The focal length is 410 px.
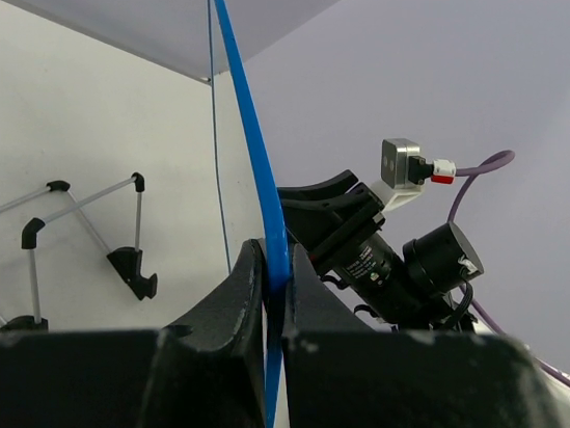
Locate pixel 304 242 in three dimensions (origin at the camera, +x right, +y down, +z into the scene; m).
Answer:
(0.018, 0.025, 0.364)

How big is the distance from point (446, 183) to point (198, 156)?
1.732 ft

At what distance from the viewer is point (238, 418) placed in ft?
0.215

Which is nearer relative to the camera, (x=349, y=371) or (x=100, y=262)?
(x=349, y=371)

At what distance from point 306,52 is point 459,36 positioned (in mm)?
322

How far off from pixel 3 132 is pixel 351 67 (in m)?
0.659

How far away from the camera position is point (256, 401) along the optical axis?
0.073m

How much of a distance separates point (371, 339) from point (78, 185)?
0.542 metres

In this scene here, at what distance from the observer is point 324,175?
90.7 cm

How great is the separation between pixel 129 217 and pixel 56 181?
4.24 inches

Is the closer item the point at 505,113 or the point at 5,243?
the point at 5,243

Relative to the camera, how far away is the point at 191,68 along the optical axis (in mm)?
911

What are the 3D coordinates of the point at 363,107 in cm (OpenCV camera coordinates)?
(16.9, -22.8, 86.4)

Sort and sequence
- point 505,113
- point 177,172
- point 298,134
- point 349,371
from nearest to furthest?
point 349,371, point 177,172, point 505,113, point 298,134

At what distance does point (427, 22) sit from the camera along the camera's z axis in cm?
80.4

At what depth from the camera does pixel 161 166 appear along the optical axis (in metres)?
0.665

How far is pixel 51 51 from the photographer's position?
55.8 centimetres

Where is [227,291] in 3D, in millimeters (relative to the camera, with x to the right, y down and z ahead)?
(-13, 18, 98)

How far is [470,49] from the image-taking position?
77.4cm

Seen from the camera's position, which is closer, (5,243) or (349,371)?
(349,371)

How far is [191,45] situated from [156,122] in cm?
23.1

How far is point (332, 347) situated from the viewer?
0.033 m

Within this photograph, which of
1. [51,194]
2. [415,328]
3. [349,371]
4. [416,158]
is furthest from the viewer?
[51,194]
